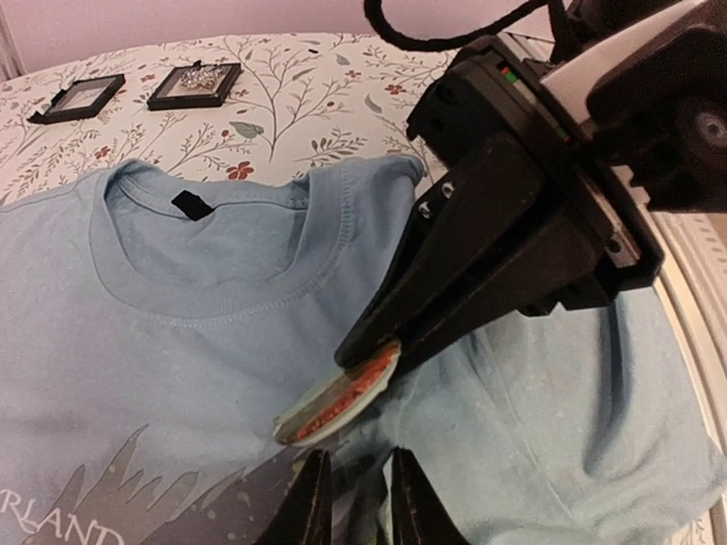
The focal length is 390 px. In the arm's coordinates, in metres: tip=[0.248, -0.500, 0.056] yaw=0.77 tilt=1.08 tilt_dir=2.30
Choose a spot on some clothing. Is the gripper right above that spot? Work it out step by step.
Clothing: pixel (163, 332)
Going straight down, the gripper lands at: (353, 477)
Error right in the image: about -0.091 m
Error up in the image: about 0.060 m
Image right, in the arm's axes = (cos(yaw), sin(yaw)) = (cos(0.77), sin(0.77)) = (0.718, 0.696)
Image up, in the arm's axes = (-sin(yaw), cos(yaw)) = (-0.696, 0.718)
Move = error right * image right + error up * image up = -0.091 * (0.718, 0.696) + 0.060 * (-0.696, 0.718) = (-0.107, -0.020) m
Goal = tip + move = (0.248, -0.500) + (-0.107, -0.020) = (0.141, -0.520) m
Distance to move = sqrt((-0.107)^2 + (-0.020)^2) = 0.109 m
Lined up (within 0.02 m)? 0.109 >= 0.02, so no
